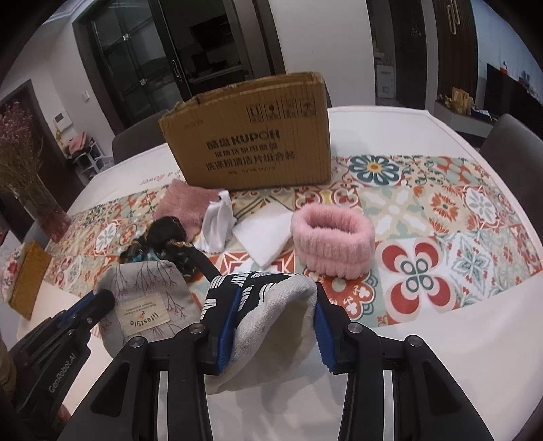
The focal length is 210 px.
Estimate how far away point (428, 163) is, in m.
0.294
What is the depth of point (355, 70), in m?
0.967
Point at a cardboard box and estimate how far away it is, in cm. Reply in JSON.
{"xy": [261, 132], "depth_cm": 24.2}
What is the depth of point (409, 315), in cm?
16.3
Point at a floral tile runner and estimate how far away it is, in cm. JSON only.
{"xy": [453, 244], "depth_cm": 19.4}
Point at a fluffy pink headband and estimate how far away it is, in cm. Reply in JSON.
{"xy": [334, 239], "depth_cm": 17.8}
